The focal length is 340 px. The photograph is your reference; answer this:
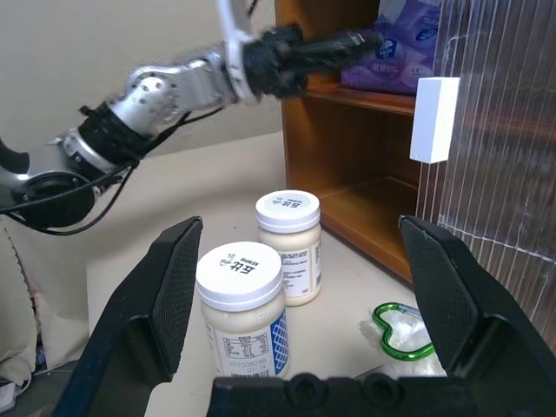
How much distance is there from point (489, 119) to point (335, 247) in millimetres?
200

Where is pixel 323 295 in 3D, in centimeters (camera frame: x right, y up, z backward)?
(4.4, -7.7, -30.4)

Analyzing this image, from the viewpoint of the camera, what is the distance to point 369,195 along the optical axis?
16.49 inches

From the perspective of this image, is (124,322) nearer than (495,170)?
Yes

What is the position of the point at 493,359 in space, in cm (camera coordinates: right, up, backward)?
(4.4, -3.0, -6.8)

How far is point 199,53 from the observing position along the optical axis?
0.312m

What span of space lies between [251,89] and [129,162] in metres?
0.146

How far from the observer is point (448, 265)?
0.080 metres

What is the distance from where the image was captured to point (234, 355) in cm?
20.8

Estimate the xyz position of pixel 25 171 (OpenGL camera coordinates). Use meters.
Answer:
(-0.225, 0.034, -0.306)

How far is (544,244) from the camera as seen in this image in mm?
189

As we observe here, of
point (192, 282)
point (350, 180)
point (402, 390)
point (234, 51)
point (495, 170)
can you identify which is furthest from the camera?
point (350, 180)

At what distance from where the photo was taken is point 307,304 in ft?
0.977

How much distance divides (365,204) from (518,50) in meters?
0.237

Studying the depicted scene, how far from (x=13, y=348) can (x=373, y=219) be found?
1.050 m

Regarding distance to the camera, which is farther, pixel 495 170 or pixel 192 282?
pixel 495 170

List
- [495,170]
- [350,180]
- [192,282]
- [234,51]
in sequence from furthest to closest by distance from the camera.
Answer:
[350,180] > [234,51] > [495,170] > [192,282]

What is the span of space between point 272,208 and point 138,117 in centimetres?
16.0

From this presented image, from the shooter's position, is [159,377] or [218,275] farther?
[218,275]

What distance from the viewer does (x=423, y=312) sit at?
92 mm

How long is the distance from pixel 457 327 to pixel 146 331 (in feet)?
0.216

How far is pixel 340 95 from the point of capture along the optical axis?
1.023 ft

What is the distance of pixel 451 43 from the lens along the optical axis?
0.204m
